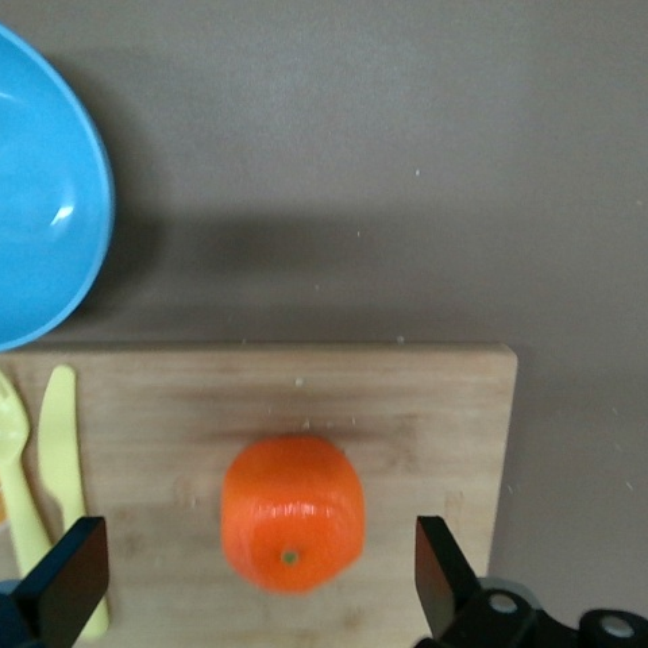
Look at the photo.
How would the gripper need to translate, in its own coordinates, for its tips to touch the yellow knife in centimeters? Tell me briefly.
It's 11.5 cm left, 0.0 cm up and 11.0 cm forward.
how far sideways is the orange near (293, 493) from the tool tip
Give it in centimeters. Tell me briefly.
Close to 0.9 cm right.
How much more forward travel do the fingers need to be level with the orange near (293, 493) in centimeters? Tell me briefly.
Around 7.2 cm forward.
